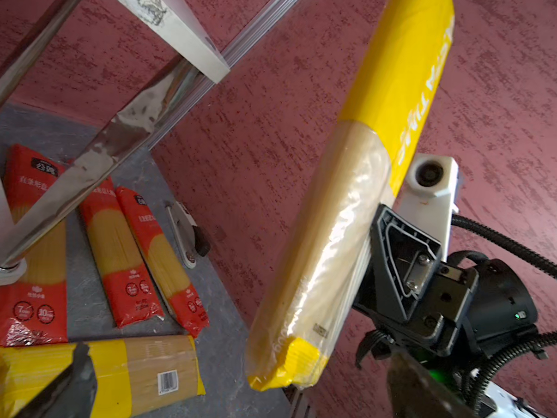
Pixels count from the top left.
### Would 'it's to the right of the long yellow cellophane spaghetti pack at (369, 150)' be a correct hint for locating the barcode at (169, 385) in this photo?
no

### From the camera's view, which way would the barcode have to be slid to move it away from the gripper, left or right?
left

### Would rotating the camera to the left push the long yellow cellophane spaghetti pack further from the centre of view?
yes

